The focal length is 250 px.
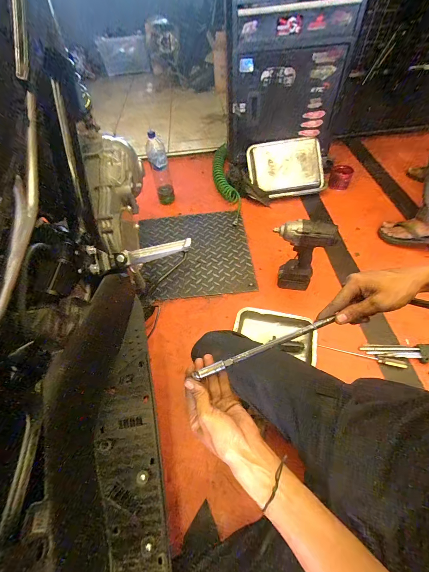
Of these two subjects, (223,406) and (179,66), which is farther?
(179,66)

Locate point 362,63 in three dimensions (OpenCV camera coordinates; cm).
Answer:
(66.6, -99.3, 123.9)

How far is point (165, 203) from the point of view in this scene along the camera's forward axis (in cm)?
137.1

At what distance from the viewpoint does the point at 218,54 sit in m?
2.024

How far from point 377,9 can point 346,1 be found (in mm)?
257

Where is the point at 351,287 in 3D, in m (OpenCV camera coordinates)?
(0.190, 0.004, 0.354)

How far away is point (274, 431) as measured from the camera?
0.429 metres

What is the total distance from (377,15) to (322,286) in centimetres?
112.9

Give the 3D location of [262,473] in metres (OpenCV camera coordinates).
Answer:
(0.055, 0.217, 0.273)

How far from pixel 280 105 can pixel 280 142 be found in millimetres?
143

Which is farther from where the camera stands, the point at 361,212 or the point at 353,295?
the point at 361,212

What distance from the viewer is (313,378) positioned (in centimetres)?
47.2

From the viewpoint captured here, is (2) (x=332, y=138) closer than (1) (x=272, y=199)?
No

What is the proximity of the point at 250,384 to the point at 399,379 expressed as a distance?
1.709 ft

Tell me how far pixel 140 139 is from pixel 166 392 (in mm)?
1624

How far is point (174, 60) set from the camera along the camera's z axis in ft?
7.418

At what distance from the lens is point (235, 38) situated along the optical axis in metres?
1.014

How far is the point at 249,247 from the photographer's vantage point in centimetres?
106.9

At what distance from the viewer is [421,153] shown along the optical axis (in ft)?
5.644

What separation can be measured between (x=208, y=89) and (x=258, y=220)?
1774 millimetres

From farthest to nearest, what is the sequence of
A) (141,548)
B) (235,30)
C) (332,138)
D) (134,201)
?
(332,138), (235,30), (134,201), (141,548)

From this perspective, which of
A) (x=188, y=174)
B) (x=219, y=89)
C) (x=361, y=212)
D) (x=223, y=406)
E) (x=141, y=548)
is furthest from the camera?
(x=219, y=89)

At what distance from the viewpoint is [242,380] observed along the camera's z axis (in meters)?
0.499
